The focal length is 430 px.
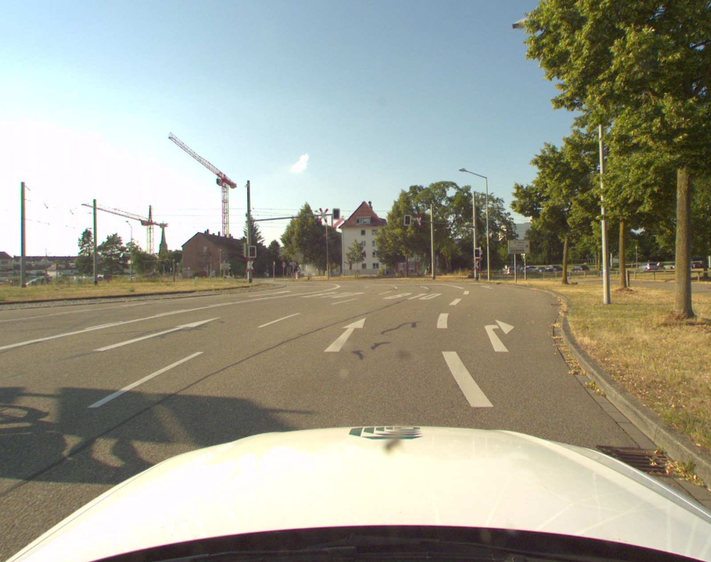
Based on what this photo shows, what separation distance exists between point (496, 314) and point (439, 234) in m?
48.2

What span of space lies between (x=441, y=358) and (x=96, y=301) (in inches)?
698

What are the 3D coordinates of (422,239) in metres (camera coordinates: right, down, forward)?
(8.74, -5.29, 54.75)

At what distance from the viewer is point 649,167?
1052 cm

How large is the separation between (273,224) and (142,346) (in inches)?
1241

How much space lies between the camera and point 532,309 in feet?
46.1

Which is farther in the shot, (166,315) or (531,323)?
(166,315)

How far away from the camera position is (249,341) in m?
9.19

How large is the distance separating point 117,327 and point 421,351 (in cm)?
842

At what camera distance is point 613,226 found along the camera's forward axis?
20606 millimetres

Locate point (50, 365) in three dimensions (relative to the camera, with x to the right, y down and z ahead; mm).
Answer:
(-4812, 1320, 7234)

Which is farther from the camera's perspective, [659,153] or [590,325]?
[590,325]

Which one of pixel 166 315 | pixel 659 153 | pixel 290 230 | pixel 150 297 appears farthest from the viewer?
pixel 290 230

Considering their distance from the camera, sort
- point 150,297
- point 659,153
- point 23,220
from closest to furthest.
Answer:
point 659,153 → point 150,297 → point 23,220

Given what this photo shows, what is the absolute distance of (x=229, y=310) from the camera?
15.7m

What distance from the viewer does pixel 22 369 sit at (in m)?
7.06

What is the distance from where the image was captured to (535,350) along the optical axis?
7.59 meters

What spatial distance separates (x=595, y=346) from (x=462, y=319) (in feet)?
15.6

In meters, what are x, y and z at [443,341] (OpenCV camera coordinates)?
(1.79, 1.19, 8.68)

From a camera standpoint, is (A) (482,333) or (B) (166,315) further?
(B) (166,315)

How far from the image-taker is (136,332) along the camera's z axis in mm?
10751

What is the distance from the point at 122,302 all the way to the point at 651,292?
22755 mm

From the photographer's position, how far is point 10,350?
28.7ft
